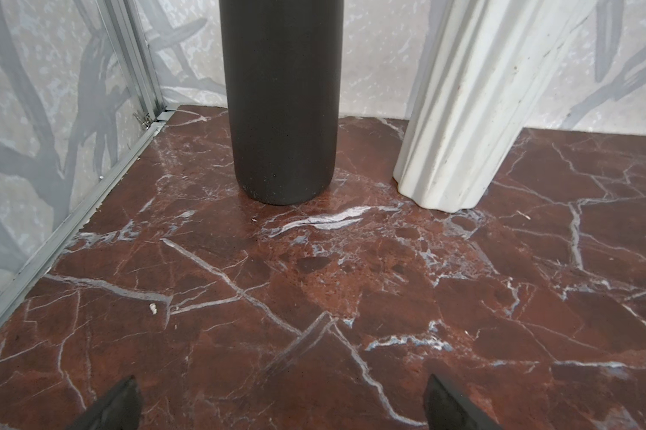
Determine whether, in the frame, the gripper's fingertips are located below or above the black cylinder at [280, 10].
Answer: Below.
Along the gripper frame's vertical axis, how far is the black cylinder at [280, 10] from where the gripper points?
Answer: Up 119 mm.
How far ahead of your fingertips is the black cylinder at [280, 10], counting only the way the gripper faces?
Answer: 147 mm.
